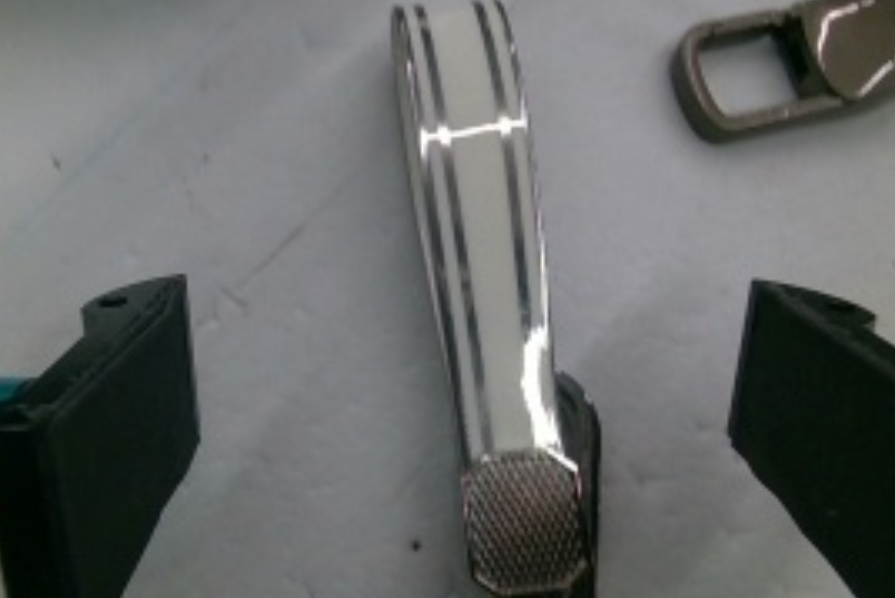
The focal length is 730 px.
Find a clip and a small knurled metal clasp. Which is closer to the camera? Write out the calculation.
Clip: at (529, 429), depth ≈ 9.8 cm
Small knurled metal clasp: at (853, 41), depth ≈ 12.3 cm
Comparison: 9.8 < 12.3
Answer: clip
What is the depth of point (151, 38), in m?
0.129
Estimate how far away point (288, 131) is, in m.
0.125
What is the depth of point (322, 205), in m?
0.121
